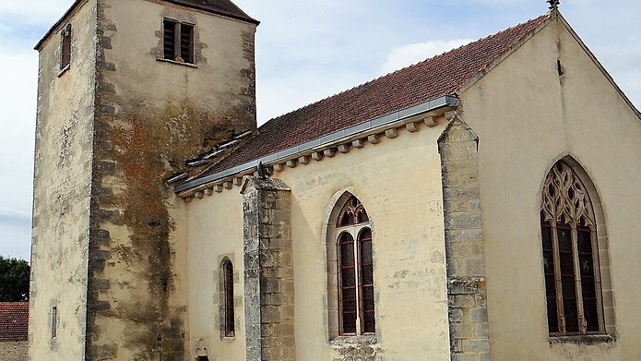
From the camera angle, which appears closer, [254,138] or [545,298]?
[545,298]

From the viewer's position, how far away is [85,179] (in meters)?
19.1

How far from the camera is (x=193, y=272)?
765 inches

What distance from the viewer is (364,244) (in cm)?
1479

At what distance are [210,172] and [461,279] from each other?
28.5ft

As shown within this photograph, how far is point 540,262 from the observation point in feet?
45.7

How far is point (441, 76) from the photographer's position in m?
15.1

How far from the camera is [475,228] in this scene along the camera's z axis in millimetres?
12462

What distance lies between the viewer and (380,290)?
14.0 metres

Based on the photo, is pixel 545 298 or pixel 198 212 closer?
pixel 545 298

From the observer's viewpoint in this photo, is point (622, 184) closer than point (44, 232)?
Yes

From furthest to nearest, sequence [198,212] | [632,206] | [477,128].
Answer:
[198,212] → [632,206] → [477,128]

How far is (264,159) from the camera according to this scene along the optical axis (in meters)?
16.9

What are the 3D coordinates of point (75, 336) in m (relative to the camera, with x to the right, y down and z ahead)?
(-5.80, 3.68, 18.55)

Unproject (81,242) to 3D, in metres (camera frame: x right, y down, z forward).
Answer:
(-5.76, 1.49, 18.87)

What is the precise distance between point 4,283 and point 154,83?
1778 inches

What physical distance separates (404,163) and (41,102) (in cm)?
1340

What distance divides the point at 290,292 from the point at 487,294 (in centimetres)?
465

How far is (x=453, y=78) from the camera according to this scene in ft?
46.4

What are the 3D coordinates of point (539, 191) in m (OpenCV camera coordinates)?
(4.04, 0.20, 14.21)

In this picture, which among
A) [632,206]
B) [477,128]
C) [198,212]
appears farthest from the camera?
[198,212]

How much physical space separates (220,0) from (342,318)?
1136cm

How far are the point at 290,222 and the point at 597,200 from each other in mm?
6219
